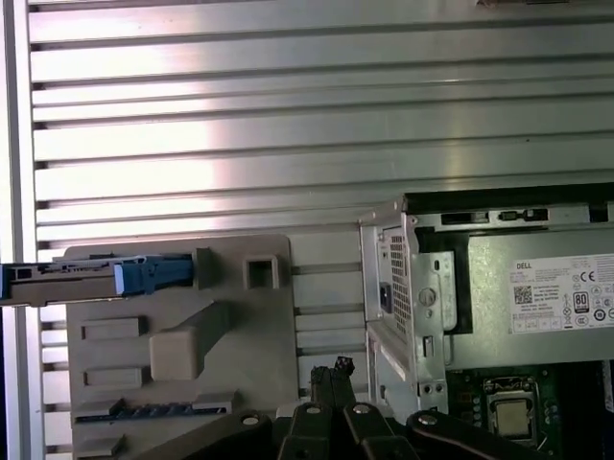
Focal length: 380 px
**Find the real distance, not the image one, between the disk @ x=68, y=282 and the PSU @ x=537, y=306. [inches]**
10.6

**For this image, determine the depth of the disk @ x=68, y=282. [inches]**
8.5

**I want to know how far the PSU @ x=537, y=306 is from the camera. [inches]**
8.5

